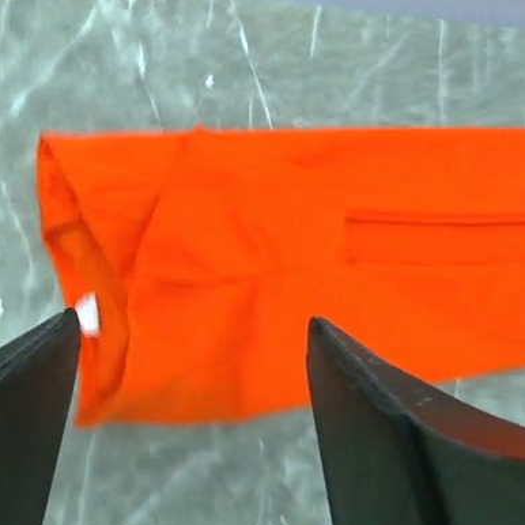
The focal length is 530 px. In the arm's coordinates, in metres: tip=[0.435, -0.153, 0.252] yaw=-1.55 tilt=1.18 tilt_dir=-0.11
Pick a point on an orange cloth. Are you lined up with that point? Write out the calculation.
Orange cloth: at (464, 249)
Going straight down, the gripper lands at: (100, 376)
Gap right in the picture ≈ 0.315 m
Gap up in the picture ≈ 0.122 m
Picture right, in the arm's axes = (cos(yaw), sin(yaw)) = (cos(-1.55), sin(-1.55)) = (0.021, -1.000)
Picture up, in the arm's axes = (-sin(yaw), cos(yaw)) = (1.000, 0.021)
Move = gap right * picture right + gap up * picture up = 0.315 * (0.021, -1.000) + 0.122 * (1.000, 0.021) = (0.129, -0.312) m
New position = tip + move = (0.435, -0.153) + (0.129, -0.312) = (0.564, -0.465) m
Length of the move = sqrt(0.129^2 + (-0.312)^2) = 0.338 m
Lined up (within 0.02 m)? 0.338 >= 0.02, so no
